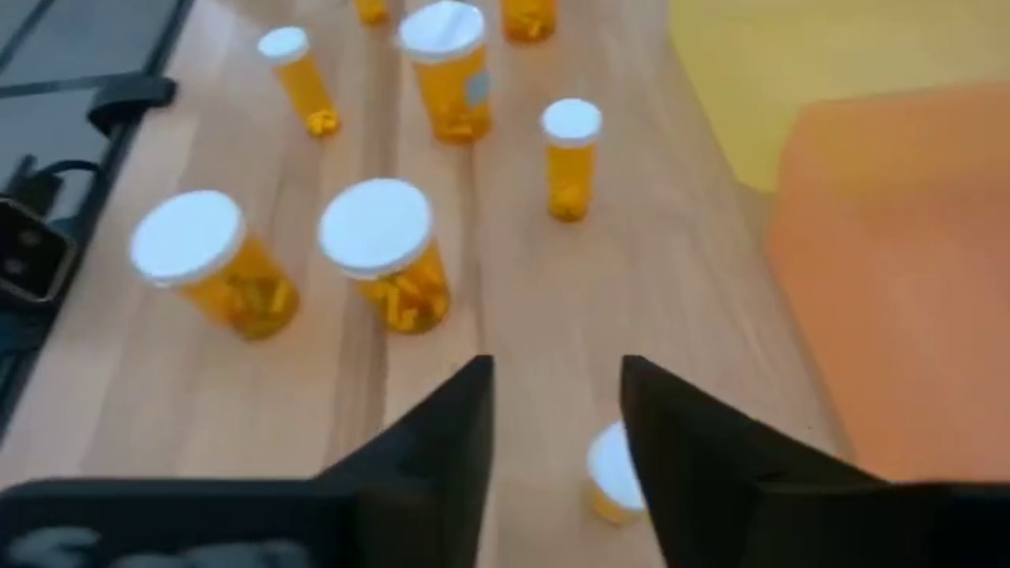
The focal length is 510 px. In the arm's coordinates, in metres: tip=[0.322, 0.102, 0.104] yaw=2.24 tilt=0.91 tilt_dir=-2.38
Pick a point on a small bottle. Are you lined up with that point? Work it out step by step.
Small bottle: pixel (609, 474)
Going straight down, the gripper lands at: (568, 481)
Error right in the picture ≈ 0.013 m
Error up in the picture ≈ -0.009 m
Picture right, in the arm's axes = (cos(yaw), sin(yaw)) = (cos(2.24), sin(2.24)) = (-0.620, 0.784)
Picture up, in the arm's axes = (-sin(yaw), cos(yaw)) = (-0.784, -0.620)
Move = error right * picture right + error up * picture up = 0.013 * (-0.620, 0.784) + (-0.009) * (-0.784, -0.620) = (-0.001, 0.016) m
Goal = tip + move = (0.322, 0.102) + (-0.001, 0.016) = (0.321, 0.118) m
Length of the move = sqrt((-0.001)^2 + 0.016^2) = 0.016 m
Lined up (within 0.02 m)? 0.016 < 0.02, so yes
